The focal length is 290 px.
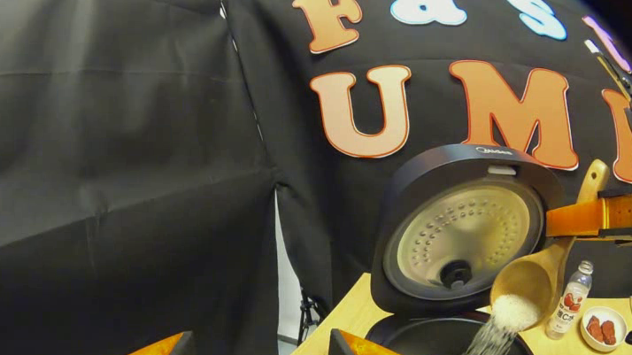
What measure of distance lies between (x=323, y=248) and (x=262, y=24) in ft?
3.67

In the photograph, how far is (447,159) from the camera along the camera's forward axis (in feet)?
0.80

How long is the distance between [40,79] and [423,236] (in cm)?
78.8

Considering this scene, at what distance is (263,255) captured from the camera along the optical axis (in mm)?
1080

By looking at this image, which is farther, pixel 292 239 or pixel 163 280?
pixel 292 239

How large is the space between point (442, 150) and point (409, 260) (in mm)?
158

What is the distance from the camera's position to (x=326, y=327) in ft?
1.82

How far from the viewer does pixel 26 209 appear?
31.8cm

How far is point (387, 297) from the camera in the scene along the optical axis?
341 millimetres

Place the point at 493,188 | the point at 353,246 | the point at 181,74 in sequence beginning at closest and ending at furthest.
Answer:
the point at 493,188
the point at 181,74
the point at 353,246

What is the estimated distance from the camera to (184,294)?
674 mm

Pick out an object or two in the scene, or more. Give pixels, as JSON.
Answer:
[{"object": "wooden spoon", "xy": [527, 280]}, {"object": "plate", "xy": [604, 329]}, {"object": "small bottle", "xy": [574, 299]}]

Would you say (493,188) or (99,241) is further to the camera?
(99,241)

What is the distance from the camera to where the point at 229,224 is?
85.9 centimetres

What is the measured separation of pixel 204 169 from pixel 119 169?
281 millimetres

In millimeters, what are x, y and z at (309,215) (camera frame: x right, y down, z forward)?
(-25, 172, 1124)

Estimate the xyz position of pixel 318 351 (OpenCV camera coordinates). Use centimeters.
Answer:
(2.3, 38.4, 46.3)

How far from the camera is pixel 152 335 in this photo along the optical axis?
0.55 m
